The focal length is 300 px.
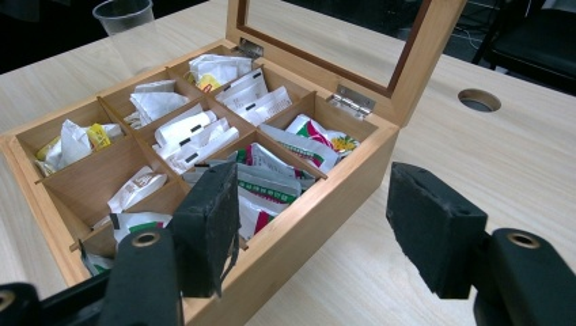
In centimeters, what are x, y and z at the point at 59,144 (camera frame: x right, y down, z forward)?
(-19.7, -1.6, 25.3)

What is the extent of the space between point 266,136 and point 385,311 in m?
0.154

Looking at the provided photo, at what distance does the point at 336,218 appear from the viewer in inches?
9.19

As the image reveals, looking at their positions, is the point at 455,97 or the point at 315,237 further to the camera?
the point at 455,97

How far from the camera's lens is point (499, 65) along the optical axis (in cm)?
92.5

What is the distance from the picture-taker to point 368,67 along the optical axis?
0.830 feet

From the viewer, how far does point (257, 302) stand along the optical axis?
201mm

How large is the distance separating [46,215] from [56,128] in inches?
4.21

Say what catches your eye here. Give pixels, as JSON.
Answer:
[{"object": "clear plastic cup", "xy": [122, 15]}]

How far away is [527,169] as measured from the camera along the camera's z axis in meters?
0.297

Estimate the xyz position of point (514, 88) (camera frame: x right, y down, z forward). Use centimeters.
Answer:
(30.2, -9.8, 39.0)

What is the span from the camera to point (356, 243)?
246 millimetres

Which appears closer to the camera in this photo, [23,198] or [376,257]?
[376,257]

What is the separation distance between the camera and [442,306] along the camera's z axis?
0.695 ft

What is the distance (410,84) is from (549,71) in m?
0.916

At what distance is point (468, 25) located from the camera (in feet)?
6.259

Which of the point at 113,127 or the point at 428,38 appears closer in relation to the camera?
the point at 428,38

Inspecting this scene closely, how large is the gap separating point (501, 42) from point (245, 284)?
1.117 meters
